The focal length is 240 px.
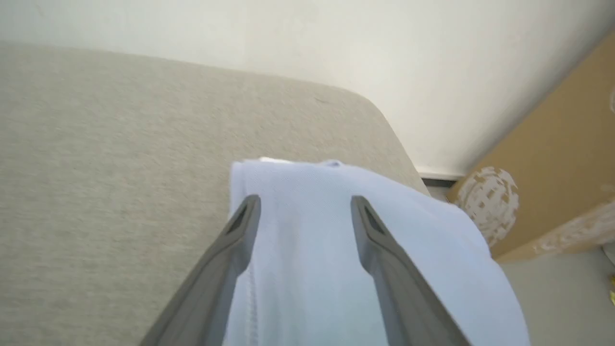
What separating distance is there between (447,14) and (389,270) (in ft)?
1.827

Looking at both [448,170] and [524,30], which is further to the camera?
[448,170]

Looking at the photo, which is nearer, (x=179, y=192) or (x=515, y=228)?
(x=179, y=192)

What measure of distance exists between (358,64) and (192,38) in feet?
1.077

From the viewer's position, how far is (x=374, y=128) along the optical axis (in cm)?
32.9

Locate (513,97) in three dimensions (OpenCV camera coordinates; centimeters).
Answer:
(54.9, -19.8, 60.4)

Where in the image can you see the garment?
(308, 230)

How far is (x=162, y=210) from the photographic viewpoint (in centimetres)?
16.5

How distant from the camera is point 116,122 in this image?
0.694 ft

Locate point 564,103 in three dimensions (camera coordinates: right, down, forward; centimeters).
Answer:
(63.5, -16.9, 54.6)

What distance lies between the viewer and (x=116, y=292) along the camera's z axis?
0.129 m

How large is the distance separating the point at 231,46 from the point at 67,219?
408 millimetres

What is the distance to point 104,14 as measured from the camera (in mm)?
387

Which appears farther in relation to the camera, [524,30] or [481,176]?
[481,176]

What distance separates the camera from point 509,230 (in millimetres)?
642

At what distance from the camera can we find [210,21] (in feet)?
1.361

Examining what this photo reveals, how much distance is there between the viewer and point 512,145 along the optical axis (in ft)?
2.148

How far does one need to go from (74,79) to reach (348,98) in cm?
34.4
